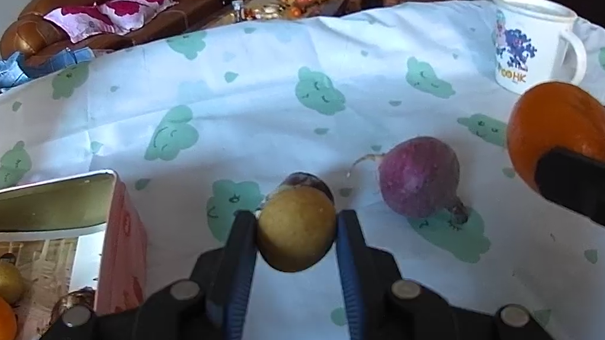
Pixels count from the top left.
Prompt: How far off is the small yellow-brown fruit at column 296, row 228 from whoever took this picture?
a) 24 centimeters
b) 11 centimeters
Response: b)

Prompt: Work out how far the purple round fruit at column 418, row 176 is from the camera's viewpoint.
a) 44 centimeters
b) 12 centimeters
c) 19 centimeters
d) 29 centimeters
Response: c)

Prompt: Let me check the distance from the small yellow-brown fruit at column 296, row 228 to the purple round fruit at column 418, row 176.
a) 28 centimeters
b) 17 centimeters
c) 11 centimeters
Response: c)

